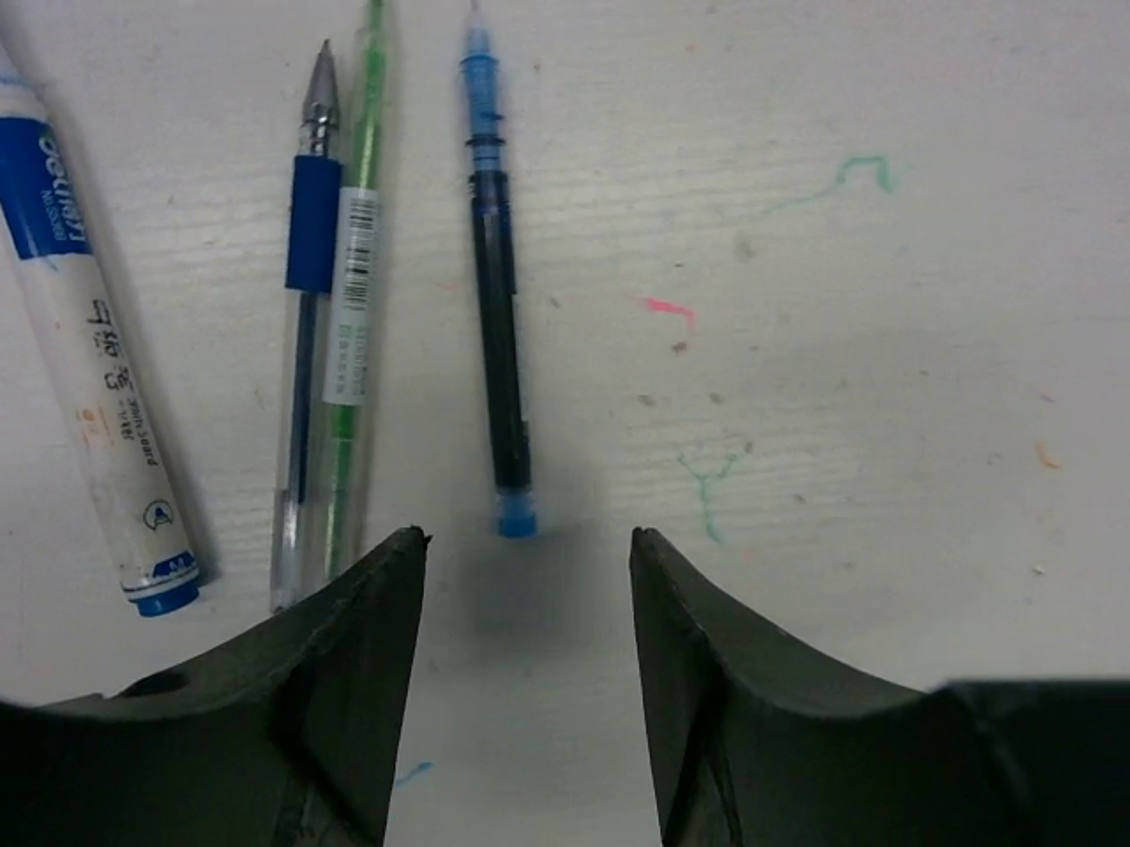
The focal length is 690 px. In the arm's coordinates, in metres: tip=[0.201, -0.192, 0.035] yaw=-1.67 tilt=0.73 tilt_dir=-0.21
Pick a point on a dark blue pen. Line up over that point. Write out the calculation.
Dark blue pen: pixel (497, 318)
Spot straight below the gripper: (533, 518)
Offset right in the image ≈ -0.009 m
Offset up in the image ≈ 0.047 m
Image right, in the arm's axes = (cos(yaw), sin(yaw)) = (cos(-1.67), sin(-1.67)) = (-0.099, -0.995)
Image up, in the arm's axes = (-sin(yaw), cos(yaw)) = (0.995, -0.099)
Move = offset right * image right + offset up * image up = -0.009 * (-0.099, -0.995) + 0.047 * (0.995, -0.099) = (0.048, 0.004) m
New position = tip + move = (0.201, -0.192) + (0.048, 0.004) = (0.249, -0.188) m
Length of the move = sqrt(0.048^2 + 0.004^2) = 0.048 m
Lined up already (within 0.02 m)? 0.048 >= 0.02, so no
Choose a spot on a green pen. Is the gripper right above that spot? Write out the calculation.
Green pen: pixel (359, 281)
Spot straight below the gripper: (533, 518)
Offset right in the image ≈ -0.040 m
Offset up in the image ≈ 0.056 m
Image right, in the arm's axes = (cos(yaw), sin(yaw)) = (cos(-1.67), sin(-1.67)) = (-0.099, -0.995)
Image up, in the arm's axes = (-sin(yaw), cos(yaw)) = (0.995, -0.099)
Move = offset right * image right + offset up * image up = -0.040 * (-0.099, -0.995) + 0.056 * (0.995, -0.099) = (0.060, 0.034) m
New position = tip + move = (0.201, -0.192) + (0.060, 0.034) = (0.261, -0.158) m
Length of the move = sqrt(0.060^2 + 0.034^2) = 0.069 m
Lined up (within 0.02 m)? 0.069 >= 0.02, so no
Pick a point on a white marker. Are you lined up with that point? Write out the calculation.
White marker: pixel (97, 353)
Spot straight below the gripper: (533, 518)
Offset right in the image ≈ -0.093 m
Offset up in the image ≈ 0.040 m
Image right, in the arm's axes = (cos(yaw), sin(yaw)) = (cos(-1.67), sin(-1.67)) = (-0.099, -0.995)
Image up, in the arm's axes = (-sin(yaw), cos(yaw)) = (0.995, -0.099)
Move = offset right * image right + offset up * image up = -0.093 * (-0.099, -0.995) + 0.040 * (0.995, -0.099) = (0.049, 0.089) m
New position = tip + move = (0.201, -0.192) + (0.049, 0.089) = (0.250, -0.103) m
Length of the move = sqrt(0.049^2 + 0.089^2) = 0.102 m
Lined up (within 0.02 m)? 0.102 >= 0.02, so no
